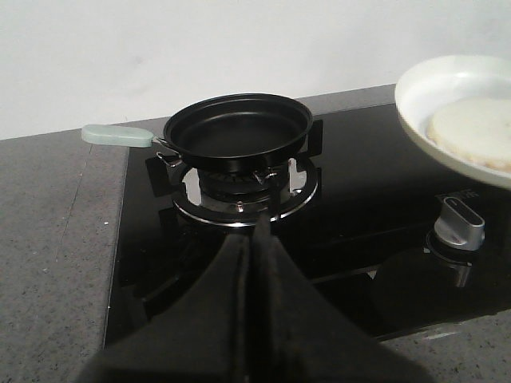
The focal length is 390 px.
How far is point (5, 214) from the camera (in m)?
0.47
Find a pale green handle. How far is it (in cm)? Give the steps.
Pixel: (104, 135)
Opposite edges: (116, 145), (118, 126)
Size in the image = sqrt((118 - 116)^2 + (145 - 126)^2) = 19 px
True size: about 1.9 cm
Depth = focal length * true size / size in the image = 390 * 1.9 / 19 = 39.0 cm
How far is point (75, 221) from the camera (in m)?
0.45
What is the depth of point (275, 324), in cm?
7.5
